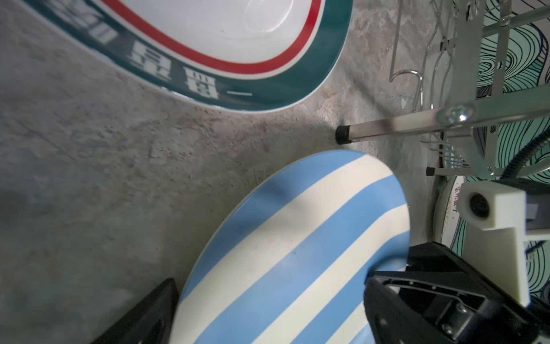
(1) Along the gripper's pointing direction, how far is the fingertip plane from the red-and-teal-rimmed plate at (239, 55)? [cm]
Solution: 5.8 centimeters
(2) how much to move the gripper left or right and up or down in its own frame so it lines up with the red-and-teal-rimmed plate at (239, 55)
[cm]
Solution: 1.6 centimeters to the left and 9.5 centimeters up
